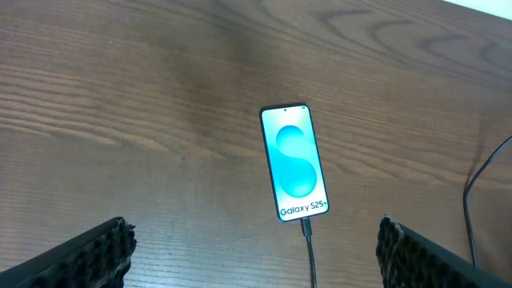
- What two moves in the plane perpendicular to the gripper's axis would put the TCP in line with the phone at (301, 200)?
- right 2.3 inches, then down 6.1 inches
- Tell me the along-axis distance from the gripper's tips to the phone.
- 8.5 inches
